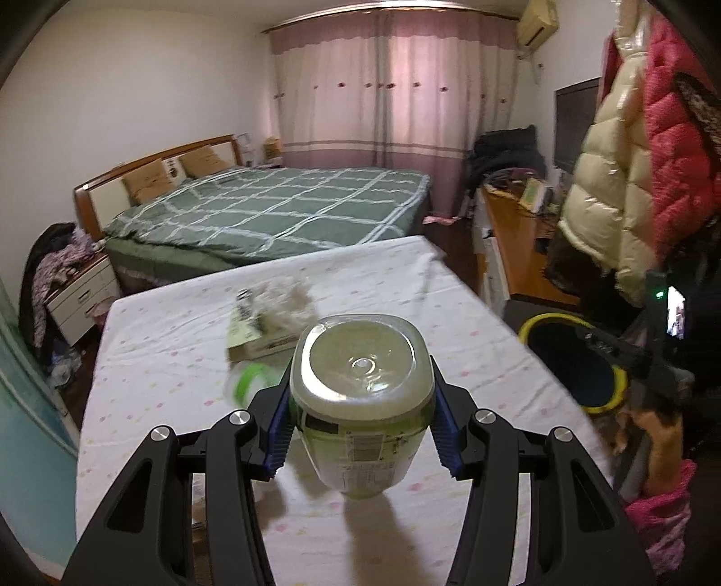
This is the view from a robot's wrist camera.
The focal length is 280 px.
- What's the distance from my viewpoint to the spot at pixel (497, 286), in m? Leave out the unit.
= 0.9
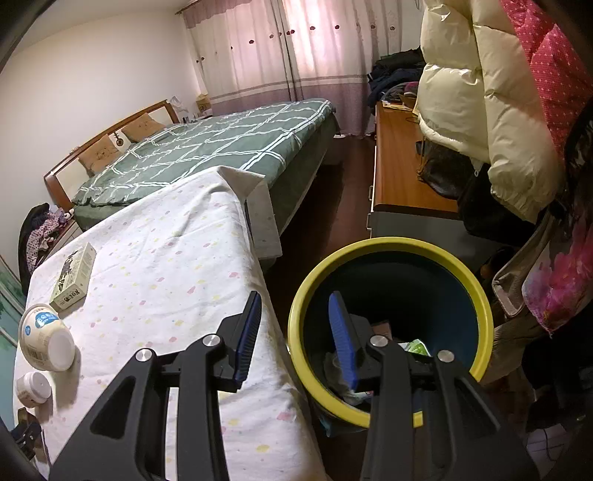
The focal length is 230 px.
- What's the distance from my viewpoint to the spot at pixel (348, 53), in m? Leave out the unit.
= 1.9
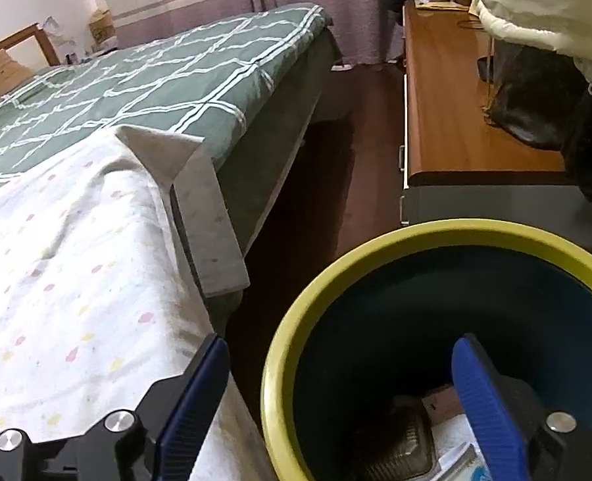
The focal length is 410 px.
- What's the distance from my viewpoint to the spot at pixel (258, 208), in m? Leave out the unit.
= 1.1
